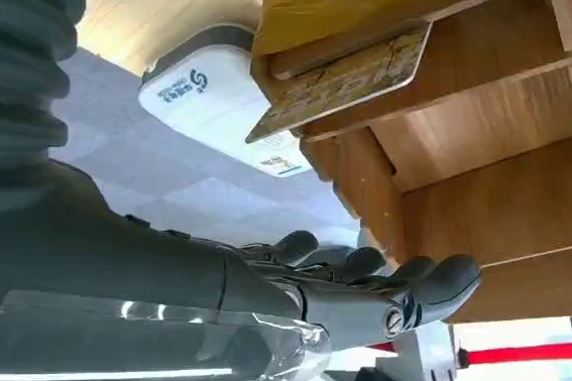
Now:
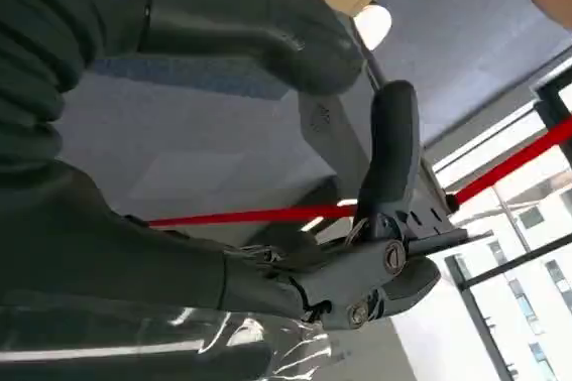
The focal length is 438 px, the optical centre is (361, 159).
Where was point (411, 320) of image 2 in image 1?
out of view
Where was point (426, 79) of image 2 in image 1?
hidden
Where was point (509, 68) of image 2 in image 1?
hidden
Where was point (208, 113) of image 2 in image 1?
hidden
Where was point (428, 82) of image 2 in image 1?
hidden
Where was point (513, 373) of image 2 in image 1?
out of view
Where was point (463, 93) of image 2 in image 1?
hidden
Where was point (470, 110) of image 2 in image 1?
hidden
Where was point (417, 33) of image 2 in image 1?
hidden
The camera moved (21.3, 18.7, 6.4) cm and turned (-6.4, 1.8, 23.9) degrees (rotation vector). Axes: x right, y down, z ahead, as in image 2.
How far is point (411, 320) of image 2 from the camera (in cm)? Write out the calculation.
Same point in image 1: out of view, so can't triangulate
Estimated depth ≈ 313.3 cm
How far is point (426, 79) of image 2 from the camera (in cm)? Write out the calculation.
Same point in image 1: hidden, so can't triangulate
Estimated depth ≈ 269.2 cm
